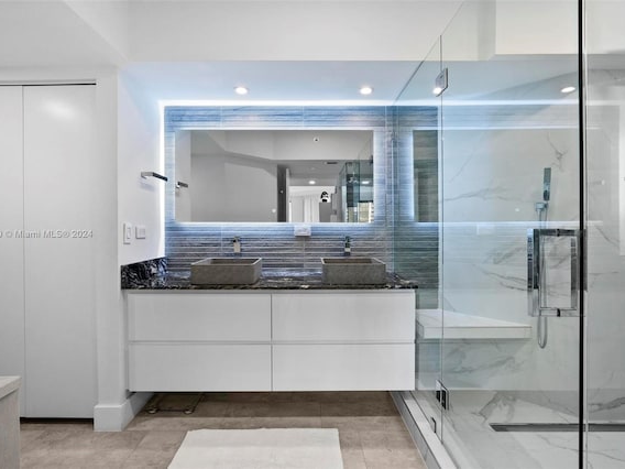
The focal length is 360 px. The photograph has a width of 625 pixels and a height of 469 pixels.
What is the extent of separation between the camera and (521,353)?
148cm

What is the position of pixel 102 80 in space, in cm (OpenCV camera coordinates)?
(-126, -92, 214)

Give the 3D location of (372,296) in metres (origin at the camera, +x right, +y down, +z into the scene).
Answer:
(0.37, 0.38, 2.23)

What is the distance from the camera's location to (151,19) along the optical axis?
6.97 feet

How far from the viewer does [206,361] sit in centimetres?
220

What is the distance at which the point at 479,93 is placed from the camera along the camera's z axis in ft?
5.40

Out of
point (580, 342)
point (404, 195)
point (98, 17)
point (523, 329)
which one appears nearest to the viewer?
point (580, 342)

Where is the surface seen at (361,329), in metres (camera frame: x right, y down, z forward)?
(0.30, 0.58, 2.23)

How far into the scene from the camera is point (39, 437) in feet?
6.78

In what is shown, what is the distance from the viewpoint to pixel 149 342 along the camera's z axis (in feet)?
7.23

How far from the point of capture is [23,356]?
7.14 feet

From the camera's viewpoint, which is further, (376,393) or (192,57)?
(376,393)

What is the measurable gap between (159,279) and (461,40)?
227cm

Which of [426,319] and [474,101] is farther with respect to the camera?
[426,319]

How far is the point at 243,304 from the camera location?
2.21 metres

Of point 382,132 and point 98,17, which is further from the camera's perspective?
point 382,132

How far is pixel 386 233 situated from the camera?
2981 millimetres

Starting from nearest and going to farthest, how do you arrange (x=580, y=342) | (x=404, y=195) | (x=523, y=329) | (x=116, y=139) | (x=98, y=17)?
(x=580, y=342) < (x=523, y=329) < (x=98, y=17) < (x=116, y=139) < (x=404, y=195)

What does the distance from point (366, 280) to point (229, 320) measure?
34.7 inches

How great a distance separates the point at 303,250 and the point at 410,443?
152 centimetres

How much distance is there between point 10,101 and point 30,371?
1650 mm

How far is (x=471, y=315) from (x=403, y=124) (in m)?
1.49

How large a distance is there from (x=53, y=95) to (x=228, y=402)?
2.29 m
